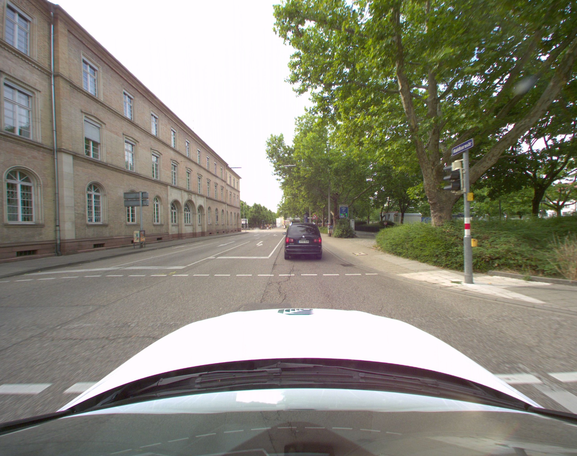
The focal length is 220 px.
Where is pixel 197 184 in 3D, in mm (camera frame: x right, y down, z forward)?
(-13115, -5756, 29658)

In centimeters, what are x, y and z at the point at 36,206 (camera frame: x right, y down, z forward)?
(-1346, -104, 1136)

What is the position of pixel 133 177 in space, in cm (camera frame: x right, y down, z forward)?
(-1312, -399, 1784)

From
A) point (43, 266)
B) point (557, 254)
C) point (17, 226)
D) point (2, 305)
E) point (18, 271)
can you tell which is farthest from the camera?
point (17, 226)

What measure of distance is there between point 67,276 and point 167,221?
16.1 meters

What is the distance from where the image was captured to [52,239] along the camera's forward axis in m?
11.9

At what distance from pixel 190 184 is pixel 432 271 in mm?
28206

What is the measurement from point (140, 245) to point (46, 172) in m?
6.42

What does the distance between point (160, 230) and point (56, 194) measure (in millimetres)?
9261

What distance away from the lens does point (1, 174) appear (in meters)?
9.92

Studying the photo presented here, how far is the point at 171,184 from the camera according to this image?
23.3 metres

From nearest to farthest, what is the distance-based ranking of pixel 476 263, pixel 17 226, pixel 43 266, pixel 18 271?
pixel 476 263 < pixel 18 271 < pixel 43 266 < pixel 17 226

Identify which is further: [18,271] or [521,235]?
[18,271]

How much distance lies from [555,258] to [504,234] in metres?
1.45

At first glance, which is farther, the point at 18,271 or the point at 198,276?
the point at 18,271

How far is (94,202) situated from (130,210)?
2931 millimetres

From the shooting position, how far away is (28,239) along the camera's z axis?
35.6ft

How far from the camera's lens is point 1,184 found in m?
9.92

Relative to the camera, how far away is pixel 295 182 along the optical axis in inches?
1078

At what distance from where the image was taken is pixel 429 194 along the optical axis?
8.10m

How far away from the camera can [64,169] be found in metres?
12.3

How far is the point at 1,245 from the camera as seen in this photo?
983cm

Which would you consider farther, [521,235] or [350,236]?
[350,236]
